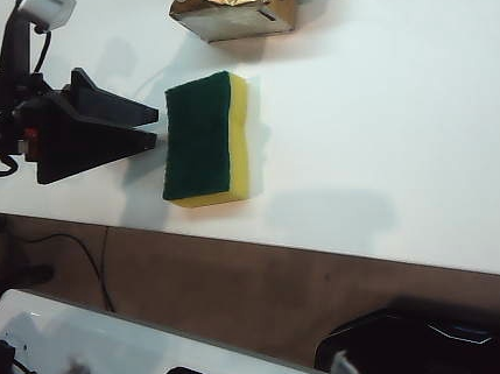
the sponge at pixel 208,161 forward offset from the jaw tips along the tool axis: 30.1 centimeters
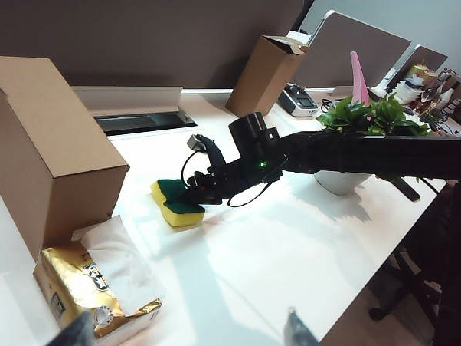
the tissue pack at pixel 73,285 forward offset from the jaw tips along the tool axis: 23.3 centimeters
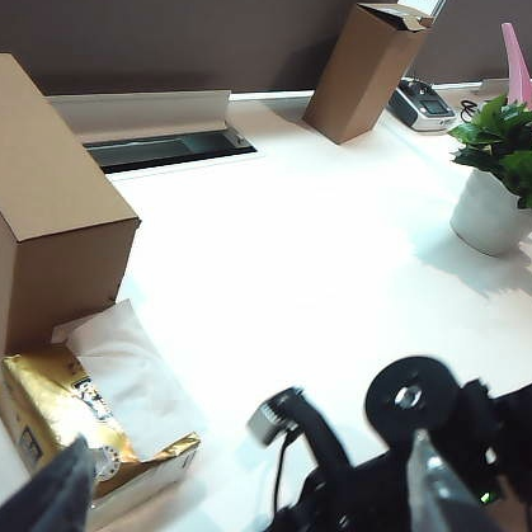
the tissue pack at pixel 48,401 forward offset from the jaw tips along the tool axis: 24.2 centimeters
